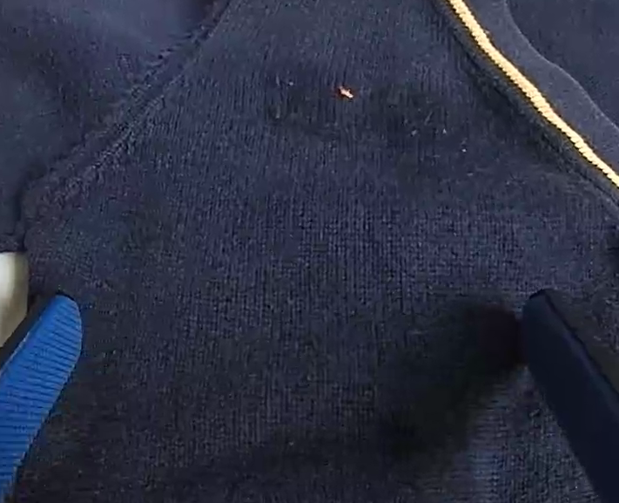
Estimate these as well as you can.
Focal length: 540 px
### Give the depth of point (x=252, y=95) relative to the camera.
About 14.2cm

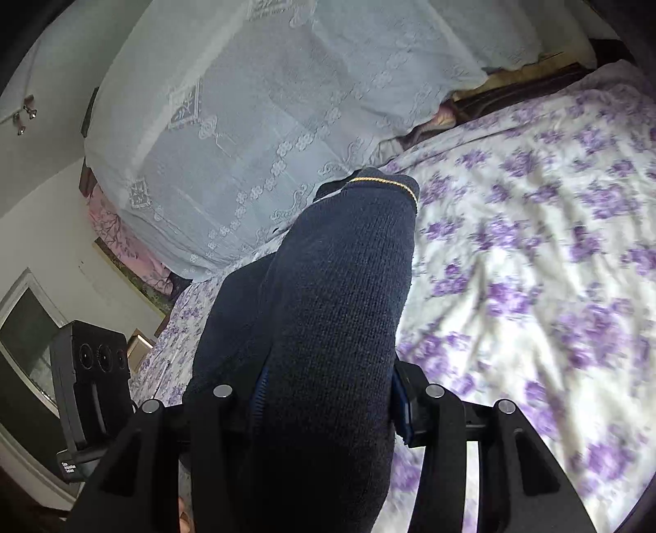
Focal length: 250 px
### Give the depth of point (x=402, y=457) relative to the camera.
About 14.3cm

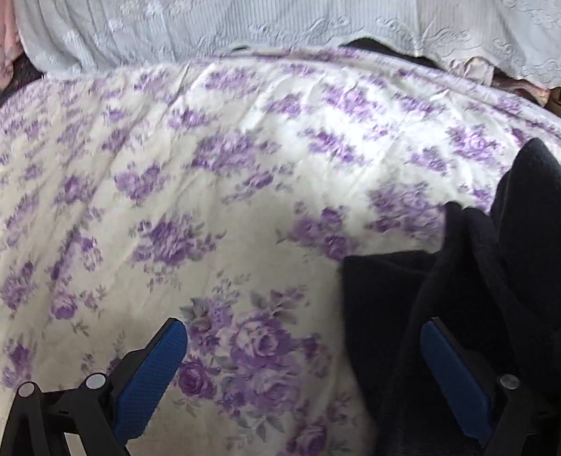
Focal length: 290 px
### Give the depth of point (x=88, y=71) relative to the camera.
About 50.4cm

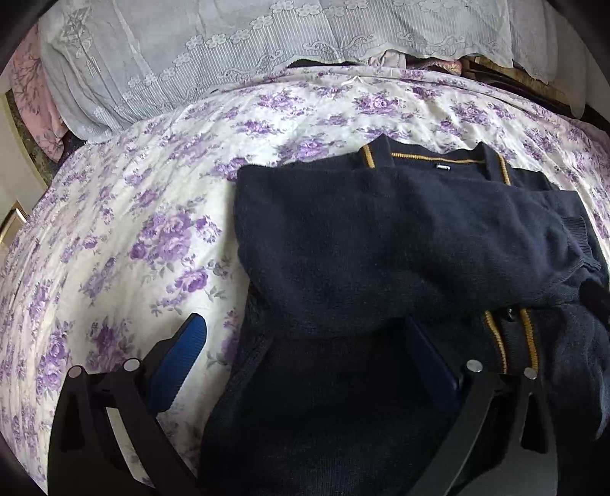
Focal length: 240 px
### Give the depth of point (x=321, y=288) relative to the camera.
About 11.3cm

